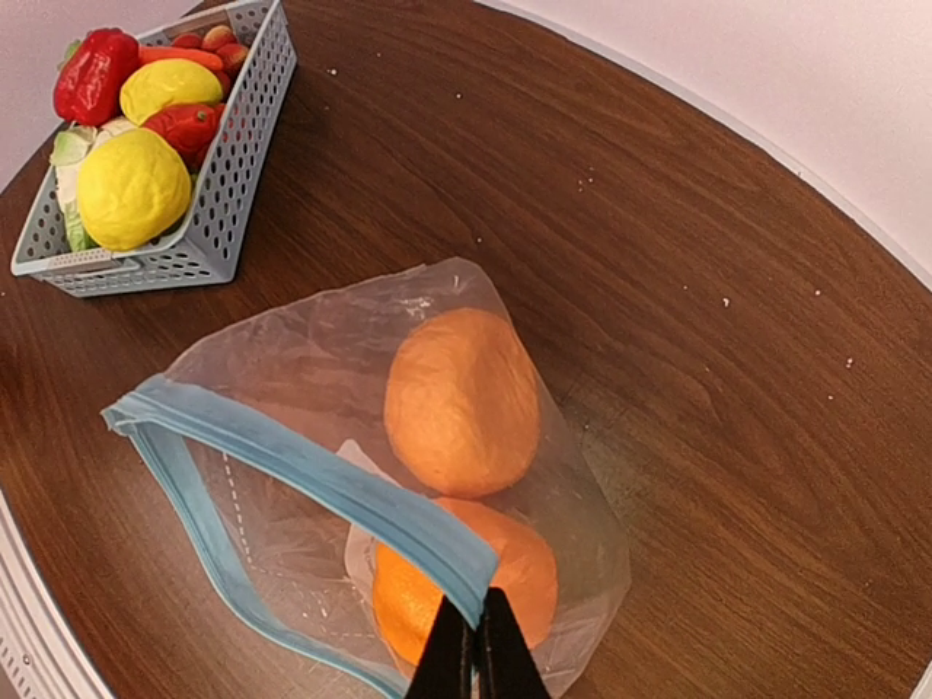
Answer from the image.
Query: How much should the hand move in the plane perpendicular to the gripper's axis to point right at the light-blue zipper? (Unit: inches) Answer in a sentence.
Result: The lateral and vertical move bringing the gripper in line with the light-blue zipper is 0.6 inches left and 0.9 inches up.
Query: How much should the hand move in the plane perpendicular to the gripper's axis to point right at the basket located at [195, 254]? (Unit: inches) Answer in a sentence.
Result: The lateral and vertical move bringing the gripper in line with the basket is 7.6 inches left and 1.0 inches up.
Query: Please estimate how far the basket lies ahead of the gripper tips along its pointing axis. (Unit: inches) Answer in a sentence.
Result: The forward distance from the fingertips along the approach axis to the basket is 9.3 inches.
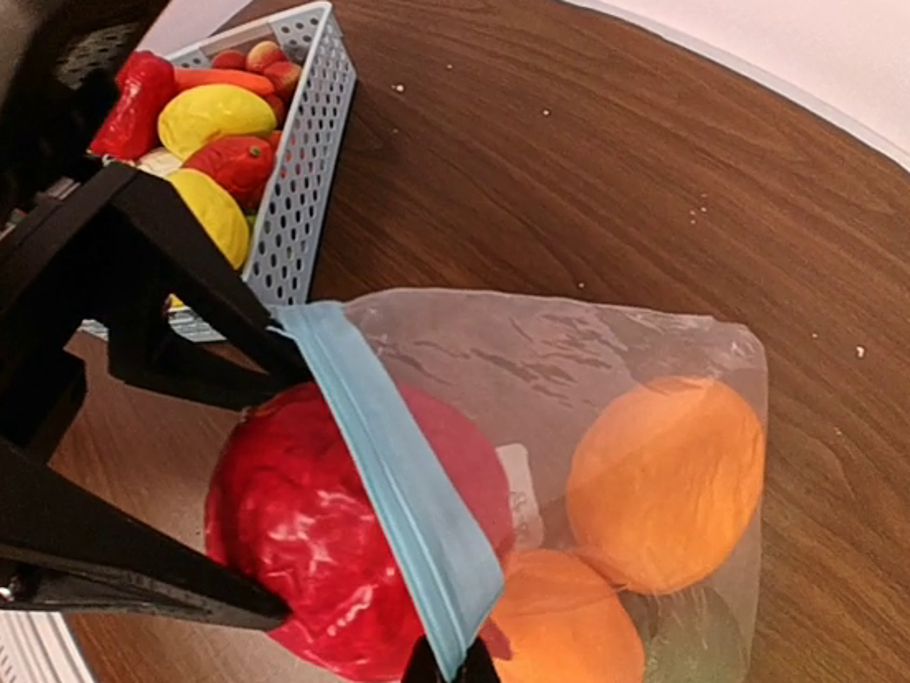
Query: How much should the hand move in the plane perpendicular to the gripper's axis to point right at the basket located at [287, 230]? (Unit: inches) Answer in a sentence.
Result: The lateral and vertical move bringing the gripper in line with the basket is 4.3 inches left and 1.0 inches up.
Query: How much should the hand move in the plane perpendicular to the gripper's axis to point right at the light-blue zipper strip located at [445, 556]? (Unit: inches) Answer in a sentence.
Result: The lateral and vertical move bringing the gripper in line with the light-blue zipper strip located at [445, 556] is 0.1 inches left and 1.1 inches up.
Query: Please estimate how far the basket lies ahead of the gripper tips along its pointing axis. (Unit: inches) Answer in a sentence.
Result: The forward distance from the fingertips along the approach axis to the basket is 11.6 inches.
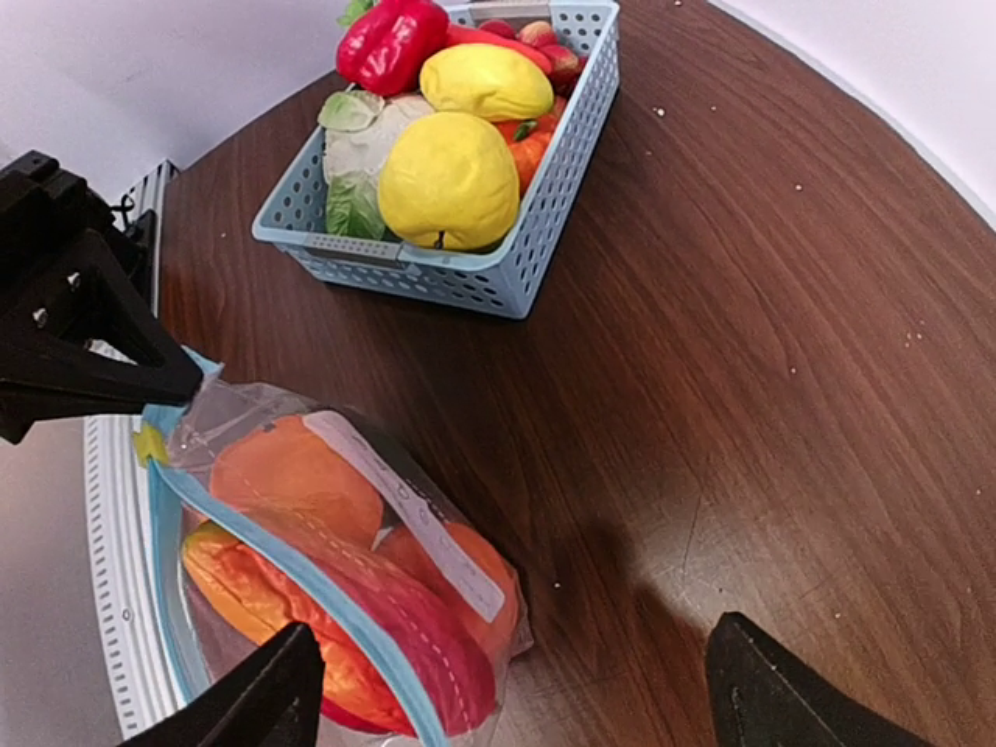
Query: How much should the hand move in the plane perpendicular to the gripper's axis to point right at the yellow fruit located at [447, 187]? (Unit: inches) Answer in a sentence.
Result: The lateral and vertical move bringing the gripper in line with the yellow fruit located at [447, 187] is 1.2 inches left and 2.8 inches up.
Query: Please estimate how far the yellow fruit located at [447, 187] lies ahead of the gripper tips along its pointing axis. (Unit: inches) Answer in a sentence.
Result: The forward distance from the fingertips along the approach axis to the yellow fruit located at [447, 187] is 7.6 inches.
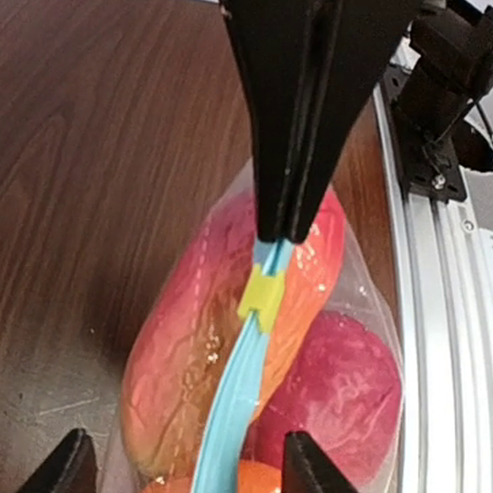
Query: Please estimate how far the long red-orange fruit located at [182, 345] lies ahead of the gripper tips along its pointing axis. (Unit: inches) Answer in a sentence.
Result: The forward distance from the fingertips along the approach axis to the long red-orange fruit located at [182, 345] is 1.2 inches.
